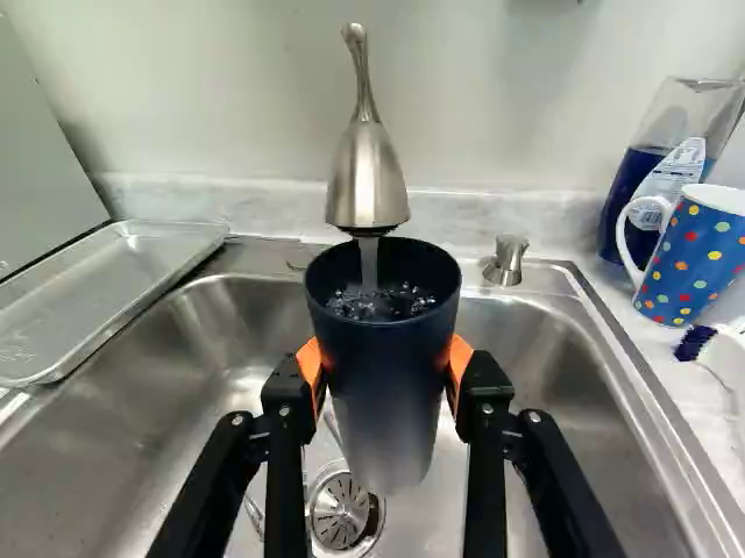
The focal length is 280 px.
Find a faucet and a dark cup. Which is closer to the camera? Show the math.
Faucet: at (503, 270), depth ≈ 38.6 cm
Dark cup: at (387, 366), depth ≈ 12.3 cm
Compare the depths: 12.3 < 38.6
Closer to the camera: dark cup
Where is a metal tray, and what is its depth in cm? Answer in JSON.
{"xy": [71, 301], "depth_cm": 35.0}
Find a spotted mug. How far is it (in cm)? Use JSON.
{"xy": [696, 260], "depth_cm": 27.3}
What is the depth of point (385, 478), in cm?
18.2
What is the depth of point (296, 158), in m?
0.444
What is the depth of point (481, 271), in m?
0.411
